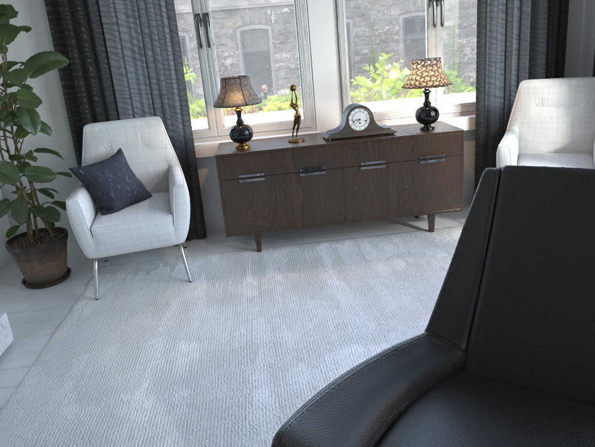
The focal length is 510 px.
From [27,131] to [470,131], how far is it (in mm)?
2629

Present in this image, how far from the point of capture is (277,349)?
6.66ft

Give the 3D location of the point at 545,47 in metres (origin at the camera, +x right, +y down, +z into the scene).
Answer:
(1.53, -0.95, 3.16)

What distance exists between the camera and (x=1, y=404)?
1.86 metres

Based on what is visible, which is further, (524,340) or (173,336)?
(173,336)

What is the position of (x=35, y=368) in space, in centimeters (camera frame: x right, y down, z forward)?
(-105, 66, 206)

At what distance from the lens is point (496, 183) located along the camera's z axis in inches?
50.1

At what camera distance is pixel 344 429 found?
102 cm

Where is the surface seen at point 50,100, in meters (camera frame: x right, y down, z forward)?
(-1.50, -0.62, 3.13)

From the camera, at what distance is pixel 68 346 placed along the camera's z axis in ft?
7.23

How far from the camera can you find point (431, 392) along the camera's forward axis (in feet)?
3.90

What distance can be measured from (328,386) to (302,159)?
1859 mm

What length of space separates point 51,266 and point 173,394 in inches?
54.0

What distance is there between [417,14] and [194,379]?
2.49m

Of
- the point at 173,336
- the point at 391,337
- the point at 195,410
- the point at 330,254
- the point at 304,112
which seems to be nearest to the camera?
the point at 195,410

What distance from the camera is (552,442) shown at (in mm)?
1008

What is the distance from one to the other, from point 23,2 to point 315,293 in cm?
235

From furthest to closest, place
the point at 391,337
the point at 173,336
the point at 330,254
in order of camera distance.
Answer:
the point at 330,254
the point at 173,336
the point at 391,337

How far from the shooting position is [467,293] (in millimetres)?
1269

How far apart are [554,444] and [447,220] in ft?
7.71

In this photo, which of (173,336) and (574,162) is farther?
(574,162)

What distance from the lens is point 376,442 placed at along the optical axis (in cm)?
106
